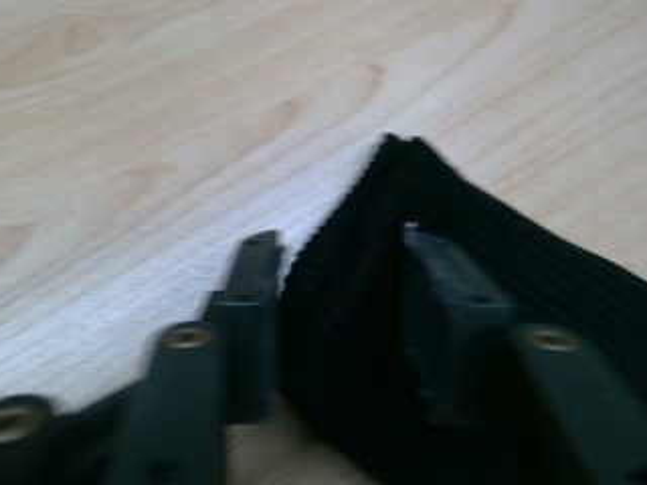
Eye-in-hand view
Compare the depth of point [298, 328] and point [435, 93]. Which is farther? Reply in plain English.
Between point [298, 328] and point [435, 93], the more distant from the lens is point [435, 93].

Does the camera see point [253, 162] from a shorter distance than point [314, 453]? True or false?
False.

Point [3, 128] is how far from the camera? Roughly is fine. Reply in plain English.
Relative to the camera, point [3, 128] sits at a depth of 5 inches.

